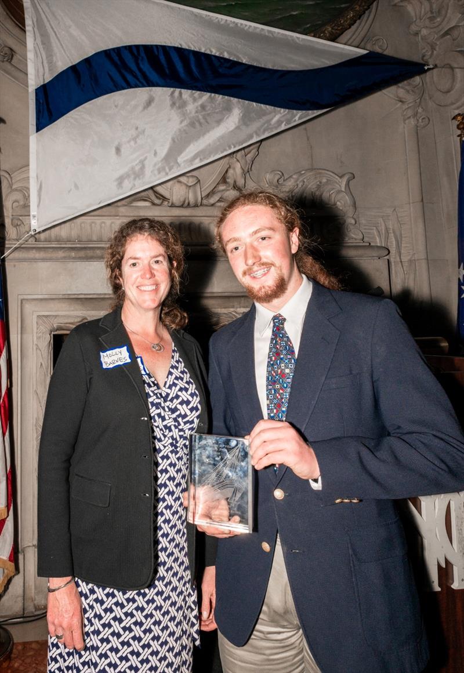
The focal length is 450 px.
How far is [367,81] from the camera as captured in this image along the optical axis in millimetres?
4203

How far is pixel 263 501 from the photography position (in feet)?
4.99

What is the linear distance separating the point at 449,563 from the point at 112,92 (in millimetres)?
4097

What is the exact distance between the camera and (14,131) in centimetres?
416

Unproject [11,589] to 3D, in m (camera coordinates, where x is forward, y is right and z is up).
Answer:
(3.92, -1.93, -2.22)

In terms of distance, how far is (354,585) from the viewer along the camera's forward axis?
1.37 m

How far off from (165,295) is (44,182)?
7.09 ft

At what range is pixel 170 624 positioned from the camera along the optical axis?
6.05 ft

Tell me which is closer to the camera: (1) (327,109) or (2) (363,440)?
(2) (363,440)

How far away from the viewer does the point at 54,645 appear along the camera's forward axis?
1.78 metres

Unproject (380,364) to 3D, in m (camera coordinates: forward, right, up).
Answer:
(1.40, 0.46, -0.09)

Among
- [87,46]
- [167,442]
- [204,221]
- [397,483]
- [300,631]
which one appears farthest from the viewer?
[204,221]

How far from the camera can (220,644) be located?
5.77ft

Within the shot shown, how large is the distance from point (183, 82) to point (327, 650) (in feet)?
13.6

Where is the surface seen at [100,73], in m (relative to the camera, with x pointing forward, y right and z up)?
(3.72, -1.09, 2.19)

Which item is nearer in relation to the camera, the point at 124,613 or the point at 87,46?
the point at 124,613

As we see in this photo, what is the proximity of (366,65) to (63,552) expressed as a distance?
15.1 feet

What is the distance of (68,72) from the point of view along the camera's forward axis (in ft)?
12.0

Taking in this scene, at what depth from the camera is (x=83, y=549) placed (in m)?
1.76

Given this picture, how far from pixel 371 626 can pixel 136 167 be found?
3.59 m

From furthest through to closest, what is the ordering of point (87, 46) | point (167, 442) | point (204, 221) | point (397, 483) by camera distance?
point (204, 221), point (87, 46), point (167, 442), point (397, 483)

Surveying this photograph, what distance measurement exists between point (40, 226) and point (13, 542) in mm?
2603

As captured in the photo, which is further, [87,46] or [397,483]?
[87,46]
